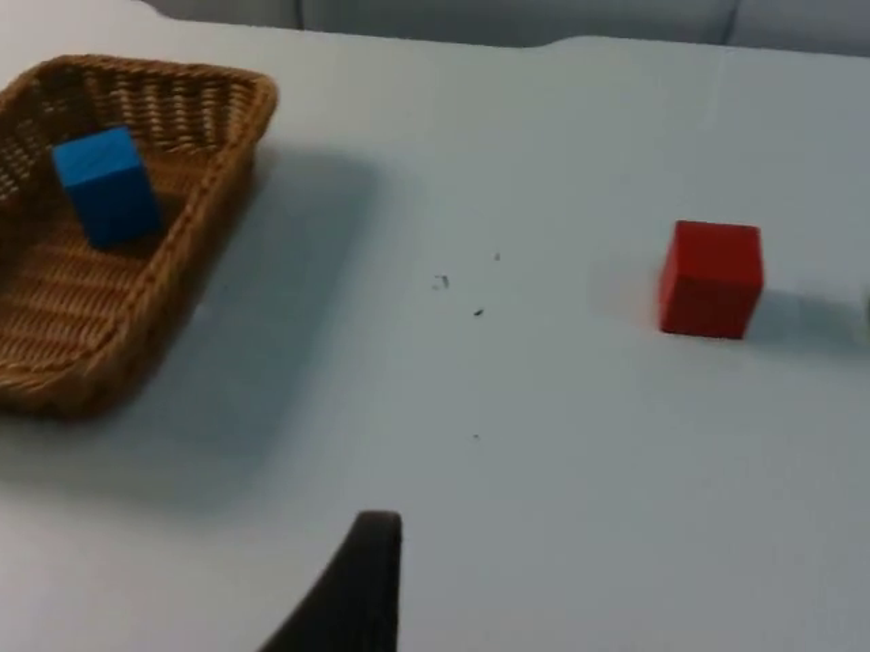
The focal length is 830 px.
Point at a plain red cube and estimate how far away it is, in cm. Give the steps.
Position in the image: (711, 284)
Edge pixels: (707, 335), (716, 224)
Size in the image = sqrt((716 - 707)^2 + (335 - 224)^2) = 111 px
True size: about 6.9 cm
Distance = focal length * true size / size in the image = 830 * 6.9 / 111 = 51.6 cm
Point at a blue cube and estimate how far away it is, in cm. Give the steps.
Position in the image: (101, 169)
Edge pixels: (88, 136), (126, 239)
Size in the image = sqrt((126 - 88)^2 + (239 - 136)^2) = 110 px
True size: about 7.4 cm
Distance = focal length * true size / size in the image = 830 * 7.4 / 110 = 55.8 cm
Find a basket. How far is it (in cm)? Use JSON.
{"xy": [89, 315], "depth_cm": 54.6}
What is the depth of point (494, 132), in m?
0.673
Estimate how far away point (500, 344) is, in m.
0.524
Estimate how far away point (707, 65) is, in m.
0.722
